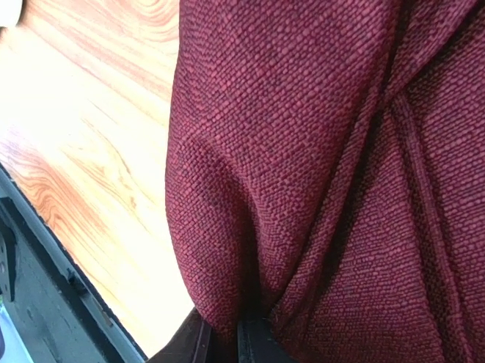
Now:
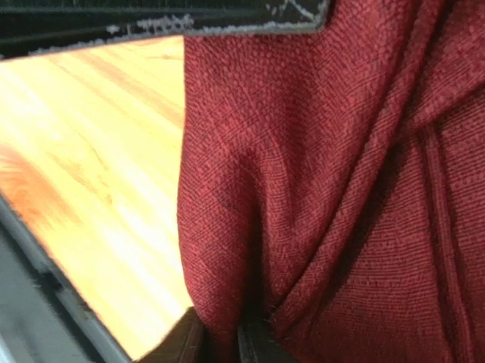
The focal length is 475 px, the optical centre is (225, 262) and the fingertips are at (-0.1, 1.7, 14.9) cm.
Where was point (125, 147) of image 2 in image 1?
[147, 147]
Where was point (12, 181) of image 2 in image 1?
[39, 187]
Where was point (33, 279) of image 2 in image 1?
[58, 285]
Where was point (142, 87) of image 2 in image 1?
[164, 84]
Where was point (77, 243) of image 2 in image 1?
[101, 247]
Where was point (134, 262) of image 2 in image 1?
[156, 266]
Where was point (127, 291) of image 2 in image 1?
[149, 296]
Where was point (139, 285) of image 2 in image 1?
[161, 290]
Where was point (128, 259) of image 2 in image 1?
[150, 263]
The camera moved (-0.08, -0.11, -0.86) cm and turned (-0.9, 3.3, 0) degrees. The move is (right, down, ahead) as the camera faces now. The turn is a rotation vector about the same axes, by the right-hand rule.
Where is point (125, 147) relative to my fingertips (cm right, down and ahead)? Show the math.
Match in image 1: (147, 147)
Lens distortion: small
With the camera's turn undone = (147, 147) rotated by (0.9, -3.3, 0) degrees = (118, 138)
Disparity in y = 138 − 147 = -9 px, too small to triangulate
Depth ≈ 19.6 cm
Right of the camera = (x − centre x) × depth / focal length = (125 − 225) × 19.6 / 475 = -4.1 cm
Down from the camera = (y − centre y) × depth / focal length = (147 − 262) × 19.6 / 475 = -4.7 cm
Offset = (right, down, depth) − fingertips = (-4.1, -4.7, 19.6) − (-0.1, 1.7, 14.9) = (-4.0, -6.4, 4.7) cm
Between the fingers? no
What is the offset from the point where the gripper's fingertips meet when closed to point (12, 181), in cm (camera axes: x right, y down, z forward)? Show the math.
Match in image 1: (39, 187)
Lens distortion: small
With the camera's turn undone = (39, 187) rotated by (0.9, -3.3, 0) degrees = (6, 177)
Disparity in x = 6 − 12 = -6 px, too small to triangulate
Depth ≈ 32.0 cm
Right of the camera = (x − centre x) × depth / focal length = (12 − 225) × 32.0 / 475 = -14.3 cm
Down from the camera = (y − centre y) × depth / focal length = (181 − 262) × 32.0 / 475 = -5.5 cm
Offset = (right, down, depth) − fingertips = (-14.3, -5.5, 32.0) − (-0.1, 1.7, 14.9) = (-14.2, -7.2, 17.1) cm
Between the fingers? no
